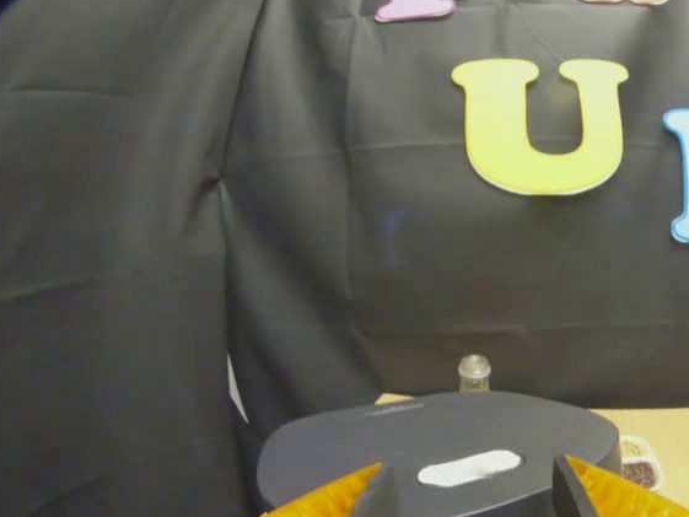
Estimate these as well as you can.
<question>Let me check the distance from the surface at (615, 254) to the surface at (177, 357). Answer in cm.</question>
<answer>approximately 89.7 centimetres</answer>
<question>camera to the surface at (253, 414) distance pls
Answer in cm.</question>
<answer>approximately 96.4 centimetres</answer>
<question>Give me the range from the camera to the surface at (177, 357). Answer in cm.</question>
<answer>approximately 76.9 centimetres</answer>
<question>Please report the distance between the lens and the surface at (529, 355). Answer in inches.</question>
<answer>approximately 25.2 inches</answer>
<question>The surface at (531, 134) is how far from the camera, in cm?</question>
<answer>approximately 63.2 centimetres</answer>
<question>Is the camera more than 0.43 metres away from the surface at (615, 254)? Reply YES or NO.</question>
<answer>YES</answer>
